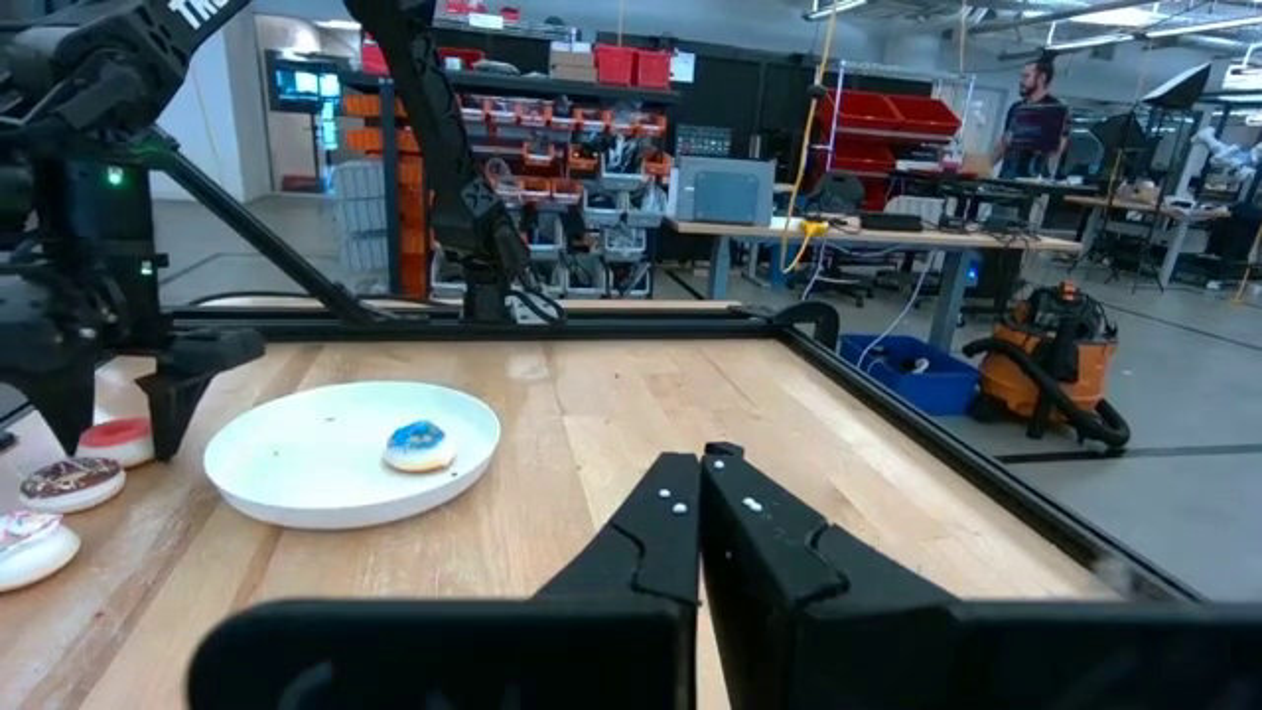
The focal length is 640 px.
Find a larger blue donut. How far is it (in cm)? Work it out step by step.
Location: (415, 436)
Edges: (393, 435), (444, 435)
Size in the image = 444 - 393 = 51 px
Actual size ≈ 3.7 cm
Distance from the camera = focal length × actual size / size in the image = 640 × 3.7 / 51 = 46.4 cm
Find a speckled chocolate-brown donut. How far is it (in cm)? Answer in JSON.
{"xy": [71, 474], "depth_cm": 39.0}
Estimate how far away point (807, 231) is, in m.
2.299
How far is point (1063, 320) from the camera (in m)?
2.274
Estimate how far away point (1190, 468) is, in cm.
216.0
